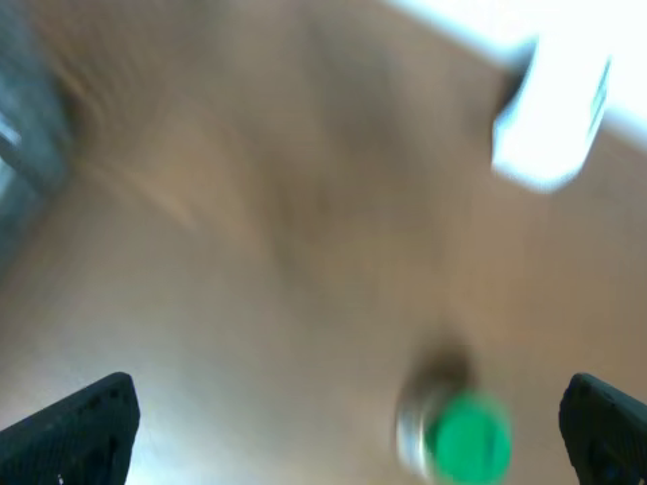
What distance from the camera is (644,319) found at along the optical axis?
503 mm

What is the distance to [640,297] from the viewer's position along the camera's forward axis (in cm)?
50.9

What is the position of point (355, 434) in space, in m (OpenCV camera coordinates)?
(0.030, 0.176, 0.399)

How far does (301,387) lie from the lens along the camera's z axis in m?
0.397

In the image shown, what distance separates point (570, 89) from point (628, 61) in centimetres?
7.7

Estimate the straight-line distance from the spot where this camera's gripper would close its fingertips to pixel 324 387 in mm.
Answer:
322

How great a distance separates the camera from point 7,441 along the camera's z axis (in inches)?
2.62

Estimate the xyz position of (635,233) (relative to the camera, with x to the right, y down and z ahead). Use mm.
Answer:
(396, -11, 529)

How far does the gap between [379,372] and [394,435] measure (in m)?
0.059

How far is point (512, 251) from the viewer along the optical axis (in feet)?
1.579

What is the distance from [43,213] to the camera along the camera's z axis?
1.244 ft

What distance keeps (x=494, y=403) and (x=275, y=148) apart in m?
0.341

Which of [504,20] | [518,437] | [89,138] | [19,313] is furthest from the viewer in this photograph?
[504,20]

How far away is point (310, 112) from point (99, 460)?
416mm

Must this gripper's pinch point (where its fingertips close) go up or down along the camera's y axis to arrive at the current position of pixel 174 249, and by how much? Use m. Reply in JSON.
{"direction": "up", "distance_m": 0.027}

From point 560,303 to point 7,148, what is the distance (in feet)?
1.787

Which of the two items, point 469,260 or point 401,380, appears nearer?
point 401,380

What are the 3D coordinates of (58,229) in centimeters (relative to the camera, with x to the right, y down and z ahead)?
(-22.2, -1.1, 37.9)

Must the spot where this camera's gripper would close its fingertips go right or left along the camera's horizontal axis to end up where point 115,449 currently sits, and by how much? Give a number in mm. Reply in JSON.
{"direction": "left", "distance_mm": 46}

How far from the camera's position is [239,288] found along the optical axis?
1.325 feet

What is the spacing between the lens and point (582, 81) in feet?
1.465

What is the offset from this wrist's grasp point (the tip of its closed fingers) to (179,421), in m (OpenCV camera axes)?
(-0.123, 0.115, 0.274)

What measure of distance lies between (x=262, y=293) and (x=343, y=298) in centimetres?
7.8

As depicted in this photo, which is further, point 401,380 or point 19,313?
point 401,380

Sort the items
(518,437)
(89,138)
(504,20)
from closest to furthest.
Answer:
1. (89,138)
2. (518,437)
3. (504,20)

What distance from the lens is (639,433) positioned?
68 millimetres
